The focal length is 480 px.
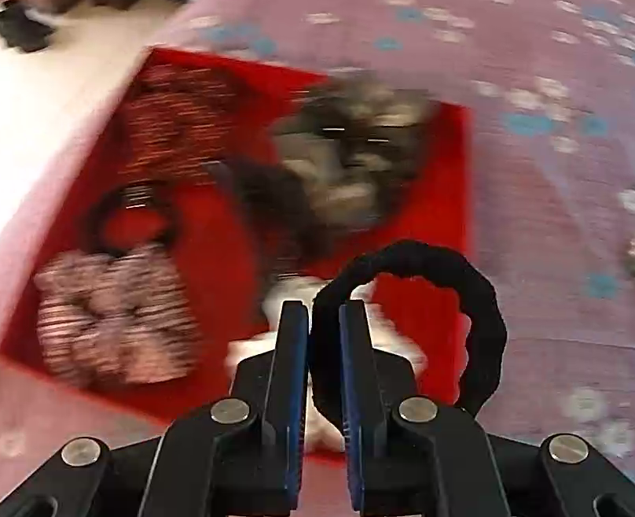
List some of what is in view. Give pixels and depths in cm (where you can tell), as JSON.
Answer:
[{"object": "black fabric scrunchie ring", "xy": [474, 293]}, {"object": "pink floral bedspread", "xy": [563, 57], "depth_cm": 39.8}, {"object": "red rectangular tray", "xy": [442, 206], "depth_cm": 30.6}]

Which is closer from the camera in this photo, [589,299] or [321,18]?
[589,299]

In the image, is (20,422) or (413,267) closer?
(413,267)

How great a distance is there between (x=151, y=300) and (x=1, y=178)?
4.358ft

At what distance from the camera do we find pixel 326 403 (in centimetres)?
12.1

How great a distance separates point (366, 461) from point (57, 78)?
171.5 centimetres

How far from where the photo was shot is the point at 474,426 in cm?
7.8

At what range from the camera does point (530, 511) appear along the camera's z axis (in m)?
0.068

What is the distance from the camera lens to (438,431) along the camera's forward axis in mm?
78

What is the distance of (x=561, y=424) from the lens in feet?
0.813

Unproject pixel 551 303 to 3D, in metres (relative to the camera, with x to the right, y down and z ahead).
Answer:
(0.148, 0.032, 0.283)

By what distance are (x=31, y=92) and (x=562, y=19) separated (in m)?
1.593

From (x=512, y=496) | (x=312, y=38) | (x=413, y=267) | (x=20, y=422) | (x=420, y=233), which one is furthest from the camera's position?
(x=312, y=38)

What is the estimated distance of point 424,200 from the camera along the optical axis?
307 mm

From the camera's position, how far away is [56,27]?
1.521m

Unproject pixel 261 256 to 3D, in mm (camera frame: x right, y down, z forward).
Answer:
(-29, -1, 249)

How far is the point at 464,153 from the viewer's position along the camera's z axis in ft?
0.971

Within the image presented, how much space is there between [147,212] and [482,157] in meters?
0.236
